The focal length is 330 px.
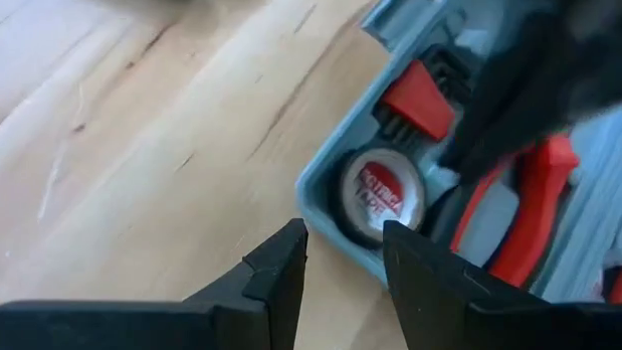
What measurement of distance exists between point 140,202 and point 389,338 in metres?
0.128

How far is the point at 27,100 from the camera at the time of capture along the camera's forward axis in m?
0.133

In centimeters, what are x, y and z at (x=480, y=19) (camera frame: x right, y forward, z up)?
(8.9, 16.8, 8.1)

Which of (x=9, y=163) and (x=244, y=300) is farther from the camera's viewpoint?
(x=9, y=163)

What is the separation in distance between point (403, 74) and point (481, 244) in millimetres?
86

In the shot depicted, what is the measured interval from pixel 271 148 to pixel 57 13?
0.109 m

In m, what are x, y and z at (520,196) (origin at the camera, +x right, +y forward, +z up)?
(0.101, 0.156, -0.010)

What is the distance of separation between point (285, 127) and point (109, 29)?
8.9cm

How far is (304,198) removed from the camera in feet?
0.429

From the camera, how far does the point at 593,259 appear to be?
0.159 m

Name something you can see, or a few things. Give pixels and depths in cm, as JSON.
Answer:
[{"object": "tape measure", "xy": [380, 193], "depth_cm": 14.0}]

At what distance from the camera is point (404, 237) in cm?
8.8

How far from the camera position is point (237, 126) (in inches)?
5.96

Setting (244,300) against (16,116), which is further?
(16,116)

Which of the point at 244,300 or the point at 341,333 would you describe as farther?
the point at 341,333

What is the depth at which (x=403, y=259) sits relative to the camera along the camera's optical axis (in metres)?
0.084

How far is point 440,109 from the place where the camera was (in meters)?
0.150

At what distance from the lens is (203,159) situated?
14.6cm
